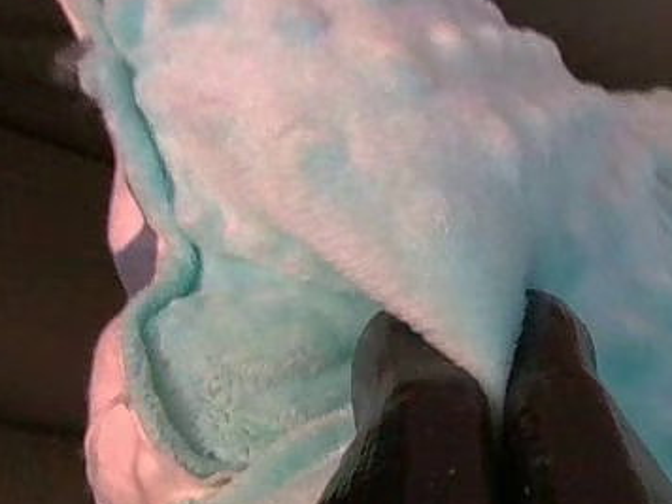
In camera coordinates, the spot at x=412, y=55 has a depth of 107mm.
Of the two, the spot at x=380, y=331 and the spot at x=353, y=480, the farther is the spot at x=380, y=331.
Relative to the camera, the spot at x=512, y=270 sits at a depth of 86mm.
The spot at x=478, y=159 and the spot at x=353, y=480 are 46mm apart.
